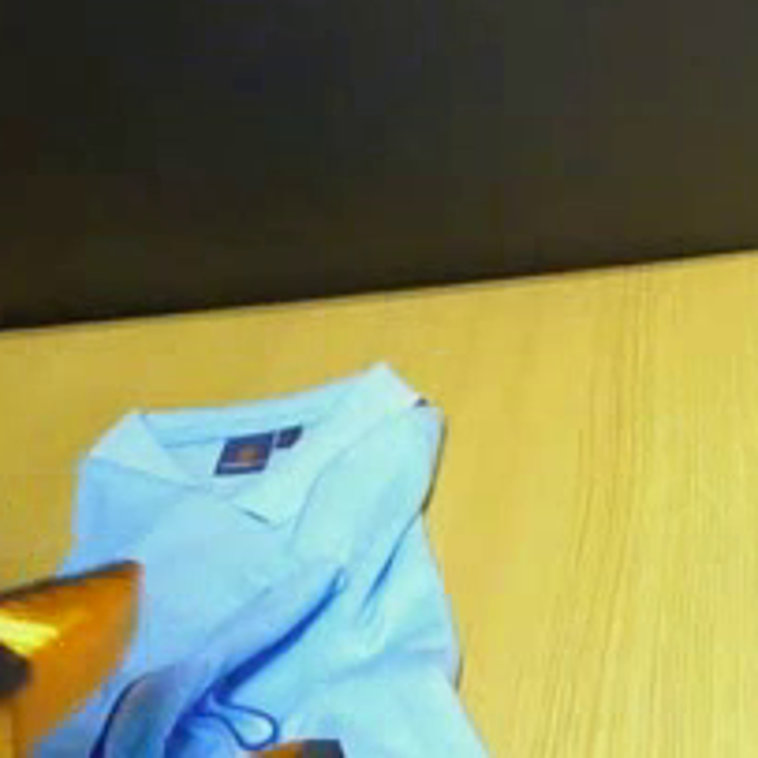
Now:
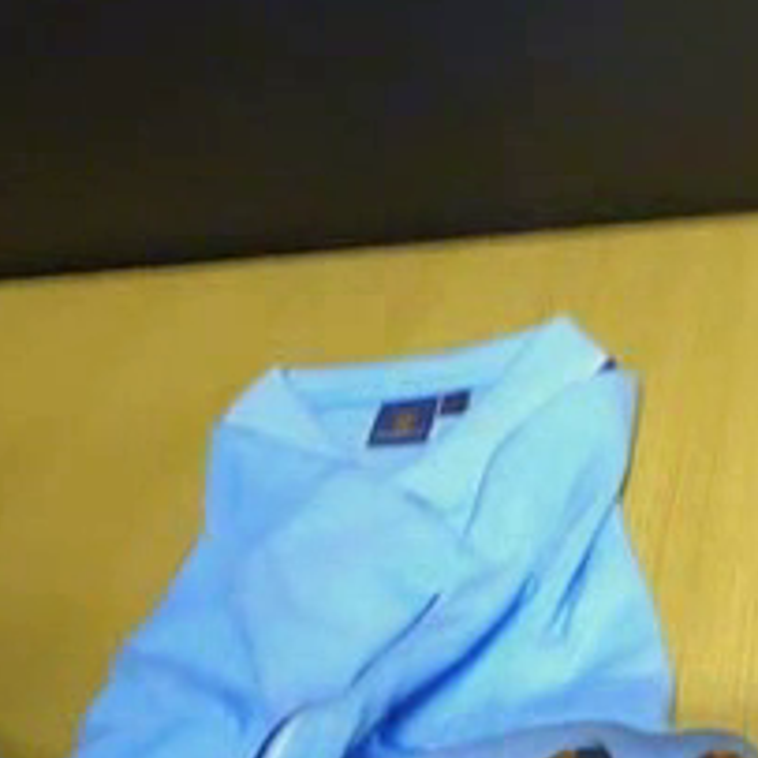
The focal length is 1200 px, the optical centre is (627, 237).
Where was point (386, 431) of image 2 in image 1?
[229, 461]
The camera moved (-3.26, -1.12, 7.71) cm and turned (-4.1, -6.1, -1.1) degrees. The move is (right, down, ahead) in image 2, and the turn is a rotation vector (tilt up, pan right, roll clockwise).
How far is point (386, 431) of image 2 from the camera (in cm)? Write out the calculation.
In image 1: (229, 461)
Lens distortion: too large to triangulate
Depth by eye ≈ 51.2 cm
